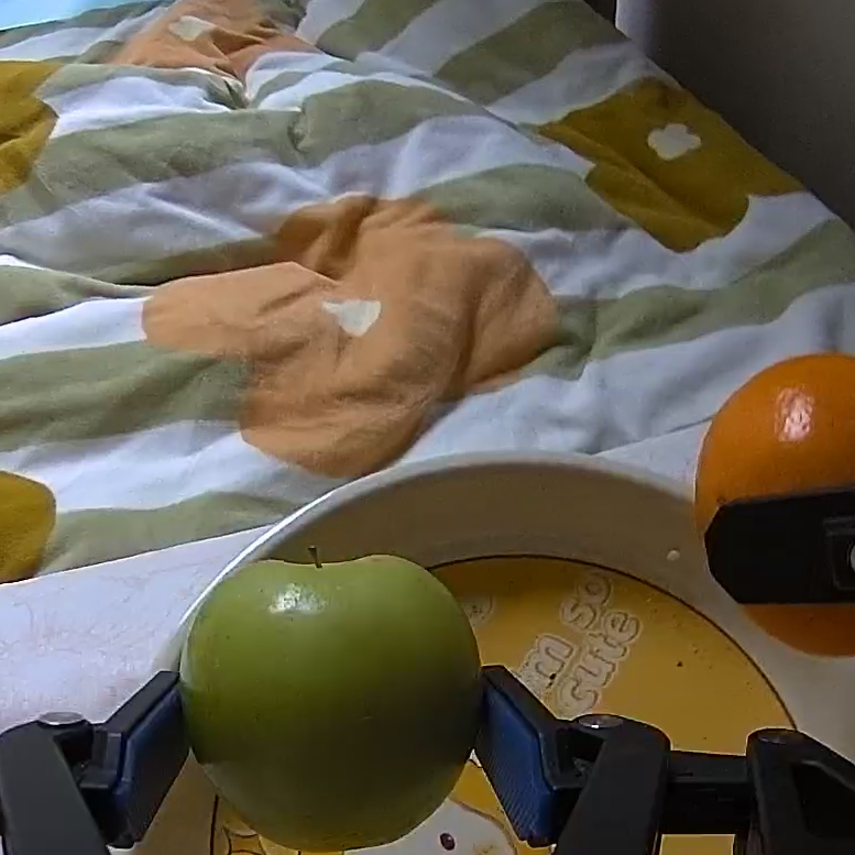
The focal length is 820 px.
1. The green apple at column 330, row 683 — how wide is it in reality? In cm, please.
5 cm.
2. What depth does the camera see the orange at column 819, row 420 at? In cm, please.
13 cm.
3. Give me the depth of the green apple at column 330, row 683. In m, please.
0.12 m.
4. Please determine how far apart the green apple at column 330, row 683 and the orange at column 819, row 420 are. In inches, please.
4 in.
